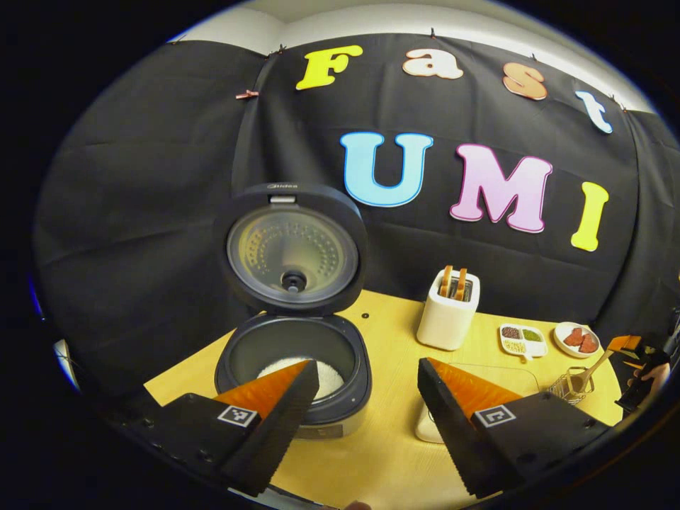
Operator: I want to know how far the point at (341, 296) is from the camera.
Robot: The point at (341, 296) sits about 0.379 metres away.
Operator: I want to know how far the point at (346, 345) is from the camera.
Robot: The point at (346, 345) sits about 0.340 metres away.
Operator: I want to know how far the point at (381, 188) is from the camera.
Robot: The point at (381, 188) sits about 0.736 metres away.
